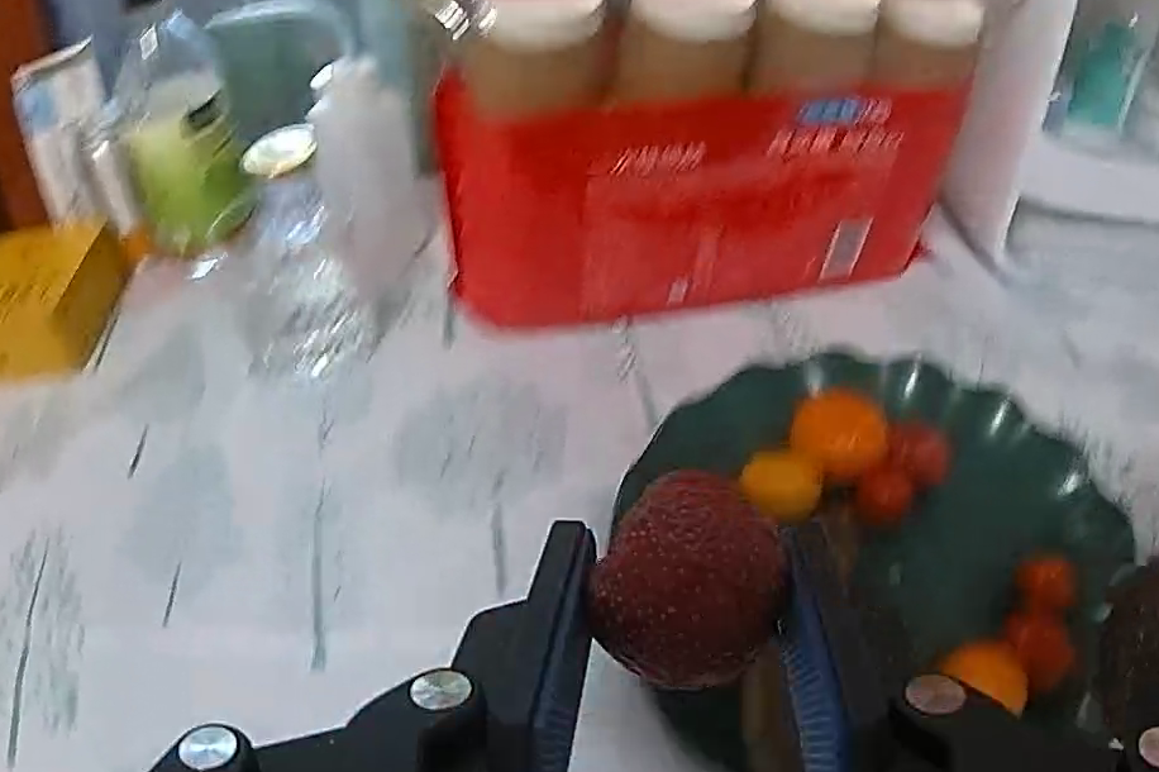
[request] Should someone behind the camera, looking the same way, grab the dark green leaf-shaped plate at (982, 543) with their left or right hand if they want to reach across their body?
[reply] left
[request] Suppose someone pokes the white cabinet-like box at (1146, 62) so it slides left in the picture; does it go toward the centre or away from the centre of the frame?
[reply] toward the centre
